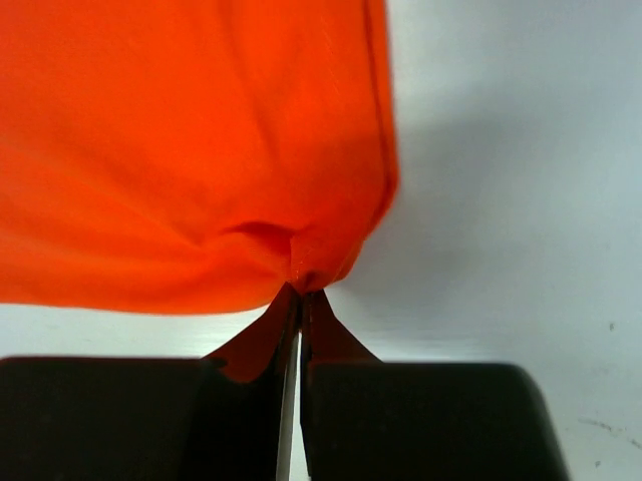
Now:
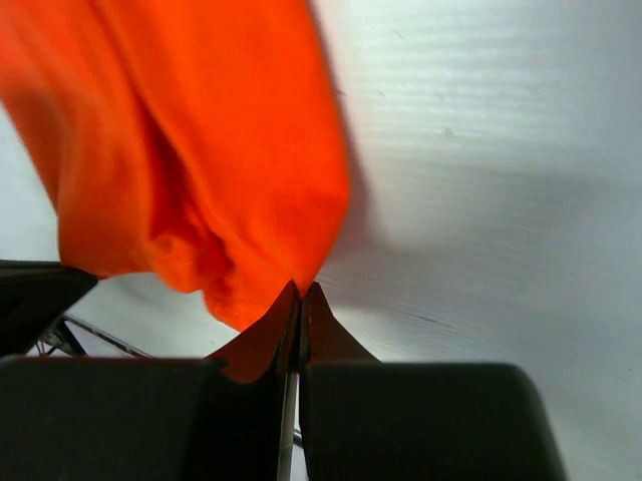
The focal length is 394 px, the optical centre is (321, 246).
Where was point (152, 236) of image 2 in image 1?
hidden
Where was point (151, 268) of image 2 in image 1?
hidden
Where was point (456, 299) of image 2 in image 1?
hidden
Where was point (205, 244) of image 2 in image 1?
hidden
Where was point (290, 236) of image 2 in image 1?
hidden
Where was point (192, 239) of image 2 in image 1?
hidden
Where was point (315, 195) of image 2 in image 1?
hidden
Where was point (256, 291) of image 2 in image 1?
hidden
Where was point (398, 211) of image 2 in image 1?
hidden
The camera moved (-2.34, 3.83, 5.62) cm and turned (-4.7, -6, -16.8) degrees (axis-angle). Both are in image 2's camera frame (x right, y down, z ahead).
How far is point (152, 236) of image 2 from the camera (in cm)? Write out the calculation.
Same point in image 1: hidden, so can't triangulate
Estimated depth ≈ 17.9 cm
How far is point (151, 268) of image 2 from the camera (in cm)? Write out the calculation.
Same point in image 1: hidden, so can't triangulate
Estimated depth ≈ 19.5 cm
